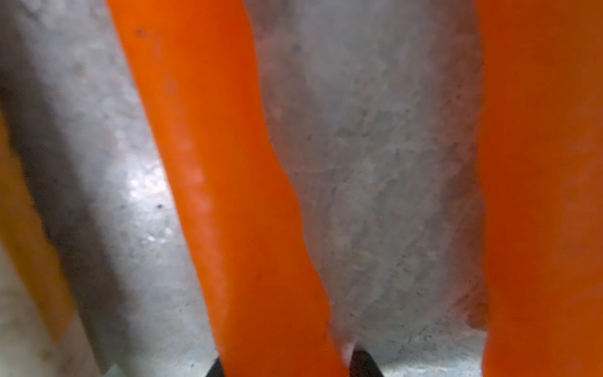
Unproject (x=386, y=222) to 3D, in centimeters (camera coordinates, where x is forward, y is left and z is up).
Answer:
(7.0, -1.8, -0.7)

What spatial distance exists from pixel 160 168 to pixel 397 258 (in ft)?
0.181

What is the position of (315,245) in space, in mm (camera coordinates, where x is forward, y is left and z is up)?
(72, -3, -12)

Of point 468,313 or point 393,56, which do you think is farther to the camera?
point 468,313

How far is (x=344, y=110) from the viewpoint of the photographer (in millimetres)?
58

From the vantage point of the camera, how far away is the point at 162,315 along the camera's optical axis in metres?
0.083

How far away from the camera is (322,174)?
64mm

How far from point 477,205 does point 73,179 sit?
0.084m

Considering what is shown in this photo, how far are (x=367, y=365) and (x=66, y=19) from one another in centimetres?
9.7

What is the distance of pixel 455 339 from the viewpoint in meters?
0.089

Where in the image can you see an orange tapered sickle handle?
[218,153]

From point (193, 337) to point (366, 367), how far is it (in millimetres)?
48

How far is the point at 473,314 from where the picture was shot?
0.084m

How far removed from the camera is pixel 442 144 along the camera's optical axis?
0.203 ft

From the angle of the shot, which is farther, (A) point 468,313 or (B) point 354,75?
(A) point 468,313

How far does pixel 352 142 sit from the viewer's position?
6.1cm

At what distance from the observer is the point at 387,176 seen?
65 mm
